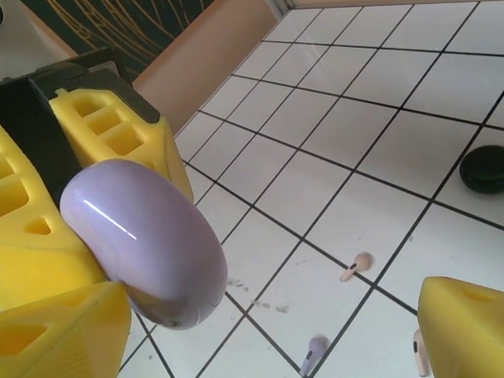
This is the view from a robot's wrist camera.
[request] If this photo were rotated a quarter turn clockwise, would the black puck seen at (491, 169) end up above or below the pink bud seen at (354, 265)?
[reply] below
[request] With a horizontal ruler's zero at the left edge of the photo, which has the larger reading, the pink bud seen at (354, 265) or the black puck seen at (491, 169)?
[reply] the black puck
